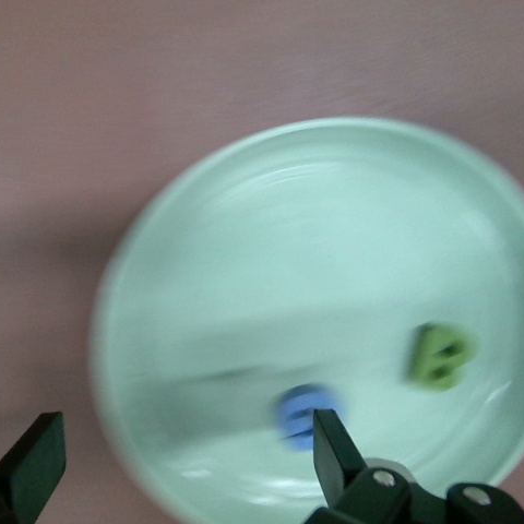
Find the gripper-frame vertical offset from the pointing axis to the light green plate seen at column 293, row 262. Report lengths in m. No need to be exact.
Answer:
0.06 up
Is the light green plate seen at column 293, row 262 to your left, gripper-wise?
Answer:
Nope
Teleop check — nudging the hand 0.08 m forward, would it still be short of the light green plate seen at column 293, row 262?
Answer:
Nope
